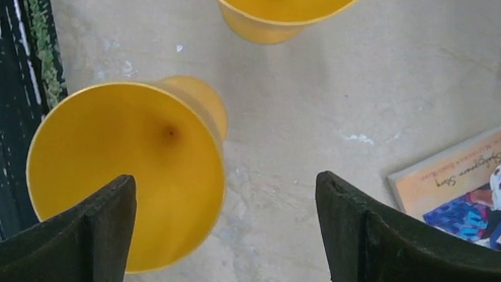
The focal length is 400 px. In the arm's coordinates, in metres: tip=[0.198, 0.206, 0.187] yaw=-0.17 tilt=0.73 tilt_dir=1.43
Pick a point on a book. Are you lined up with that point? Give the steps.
Book: pixel (477, 192)
Spot straight below the gripper: (231, 116)
Gap right in the image ≈ 0.201 m
Gap up in the image ≈ -0.061 m
Image right, in the arm's axes = (cos(yaw), sin(yaw)) = (cos(-0.17), sin(-0.17)) = (0.986, -0.169)
Image up, in the arm's axes = (-sin(yaw), cos(yaw)) = (0.169, 0.986)
Move = gap right × image right + gap up × image up = 0.201 × (0.986, -0.169) + (-0.061) × (0.169, 0.986) = (0.188, -0.094) m
New position = tip + move = (0.198, 0.206) + (0.188, -0.094) = (0.386, 0.112) m
Distance to move = √(0.188² + (-0.094)²) = 0.210 m
Lined up (within 0.02 m)? 0.210 ≥ 0.02, so no
